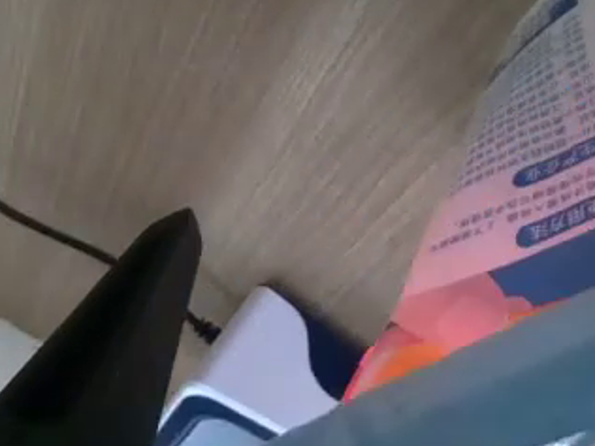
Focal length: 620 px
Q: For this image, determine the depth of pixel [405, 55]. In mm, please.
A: 201
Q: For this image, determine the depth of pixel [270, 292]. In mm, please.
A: 272
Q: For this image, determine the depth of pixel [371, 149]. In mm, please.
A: 224
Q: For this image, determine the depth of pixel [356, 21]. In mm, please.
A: 203
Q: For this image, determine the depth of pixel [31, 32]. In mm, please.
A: 274
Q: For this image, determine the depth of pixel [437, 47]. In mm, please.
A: 194
